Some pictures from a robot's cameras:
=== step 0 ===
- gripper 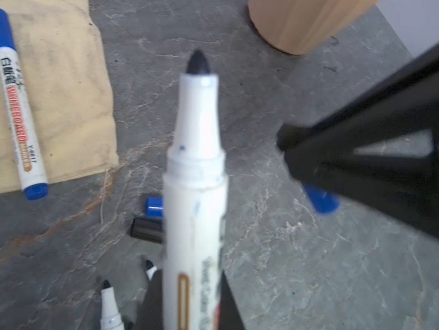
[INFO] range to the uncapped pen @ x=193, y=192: 4.9 cm
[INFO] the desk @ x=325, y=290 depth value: 24.2 cm
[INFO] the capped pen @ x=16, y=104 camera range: 14.6 cm
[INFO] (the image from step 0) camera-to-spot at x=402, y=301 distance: 28.1 cm
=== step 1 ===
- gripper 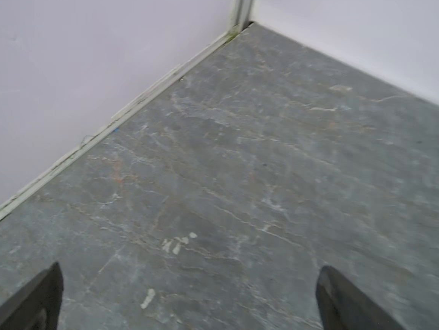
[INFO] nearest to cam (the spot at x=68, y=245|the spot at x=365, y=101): the spot at x=68, y=245
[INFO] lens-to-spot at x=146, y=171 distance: 30.4 cm
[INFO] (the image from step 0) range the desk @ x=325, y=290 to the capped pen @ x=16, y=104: 27.3 cm
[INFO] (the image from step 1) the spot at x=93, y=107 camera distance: 31.3 cm
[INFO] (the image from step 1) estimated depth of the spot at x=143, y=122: 34.3 cm
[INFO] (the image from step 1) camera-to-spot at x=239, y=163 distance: 33.2 cm
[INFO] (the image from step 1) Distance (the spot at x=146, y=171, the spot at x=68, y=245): 11.0 cm
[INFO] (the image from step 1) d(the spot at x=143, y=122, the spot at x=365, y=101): 34.8 cm
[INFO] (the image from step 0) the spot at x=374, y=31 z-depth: 49.6 cm
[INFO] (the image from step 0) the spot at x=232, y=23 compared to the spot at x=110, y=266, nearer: the spot at x=110, y=266
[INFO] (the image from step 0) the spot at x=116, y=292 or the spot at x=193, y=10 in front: the spot at x=116, y=292
